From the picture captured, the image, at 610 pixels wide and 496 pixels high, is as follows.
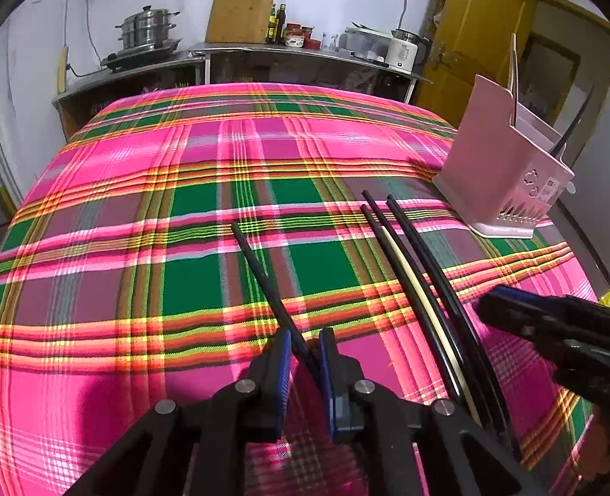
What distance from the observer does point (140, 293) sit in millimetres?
127

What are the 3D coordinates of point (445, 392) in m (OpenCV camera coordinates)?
(0.081, 0.081, 0.116)

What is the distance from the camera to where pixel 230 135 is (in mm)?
259

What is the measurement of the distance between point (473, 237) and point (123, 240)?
293mm

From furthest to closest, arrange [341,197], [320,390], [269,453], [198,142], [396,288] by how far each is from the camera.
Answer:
[198,142] → [341,197] → [396,288] → [320,390] → [269,453]

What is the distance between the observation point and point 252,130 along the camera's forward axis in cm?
27.3

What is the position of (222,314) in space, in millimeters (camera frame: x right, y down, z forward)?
(-44, 35, 130)

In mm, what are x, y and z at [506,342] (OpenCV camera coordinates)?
(149, 66, 140)

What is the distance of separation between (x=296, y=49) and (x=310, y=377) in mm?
1313

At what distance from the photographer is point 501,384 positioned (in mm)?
119

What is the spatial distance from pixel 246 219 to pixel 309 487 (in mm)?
165

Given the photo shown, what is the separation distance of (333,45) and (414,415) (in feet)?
5.543

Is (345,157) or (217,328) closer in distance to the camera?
(217,328)

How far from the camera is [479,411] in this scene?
0.346 feet

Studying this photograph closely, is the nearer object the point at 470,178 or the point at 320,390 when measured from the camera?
the point at 320,390

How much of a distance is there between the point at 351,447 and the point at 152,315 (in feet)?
0.402

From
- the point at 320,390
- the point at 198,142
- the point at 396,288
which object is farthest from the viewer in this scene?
the point at 198,142

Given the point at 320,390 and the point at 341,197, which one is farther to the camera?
the point at 341,197

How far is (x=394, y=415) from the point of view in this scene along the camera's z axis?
0.198 feet

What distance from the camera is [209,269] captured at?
0.147 meters

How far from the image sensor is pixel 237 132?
266 mm

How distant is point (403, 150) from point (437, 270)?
0.644ft

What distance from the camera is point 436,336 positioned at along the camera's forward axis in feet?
0.444
